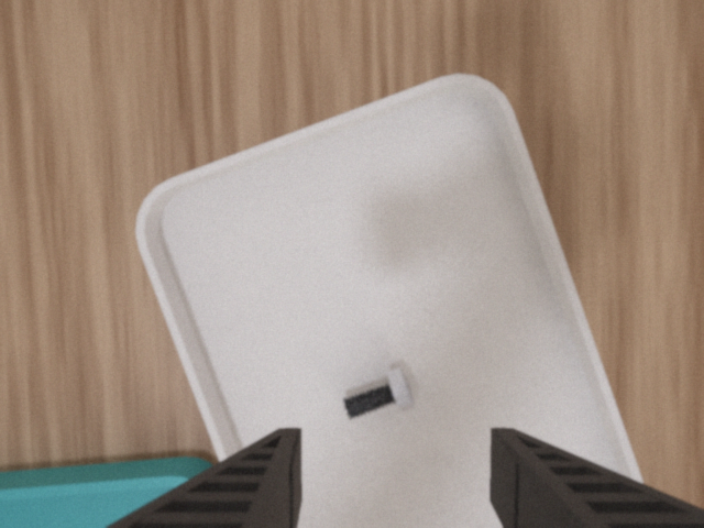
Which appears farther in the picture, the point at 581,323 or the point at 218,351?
the point at 218,351

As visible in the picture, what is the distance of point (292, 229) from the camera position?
30.7cm

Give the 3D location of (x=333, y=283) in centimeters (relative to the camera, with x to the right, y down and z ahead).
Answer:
(-0.9, 1.0, 30.8)

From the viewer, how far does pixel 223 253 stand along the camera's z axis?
0.309 metres

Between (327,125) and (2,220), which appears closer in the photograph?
(327,125)

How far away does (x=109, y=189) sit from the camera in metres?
0.312

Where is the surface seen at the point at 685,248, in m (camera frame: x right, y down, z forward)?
(0.168, -0.008, 0.305)

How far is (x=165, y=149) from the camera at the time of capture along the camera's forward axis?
12.21 inches

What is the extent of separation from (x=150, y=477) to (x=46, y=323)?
0.098m

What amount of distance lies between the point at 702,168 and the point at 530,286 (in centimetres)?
10.3

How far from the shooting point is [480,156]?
0.992 ft

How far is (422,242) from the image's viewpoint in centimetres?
30.6

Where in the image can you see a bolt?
(381, 396)

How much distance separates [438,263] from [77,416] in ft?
0.673

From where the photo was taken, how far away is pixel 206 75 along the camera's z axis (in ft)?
1.009

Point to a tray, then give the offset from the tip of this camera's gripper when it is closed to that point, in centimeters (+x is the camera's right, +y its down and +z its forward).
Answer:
[375, 292], offset (0.2, -3.0, 17.3)

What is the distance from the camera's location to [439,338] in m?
0.308

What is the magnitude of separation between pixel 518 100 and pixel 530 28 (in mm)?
36
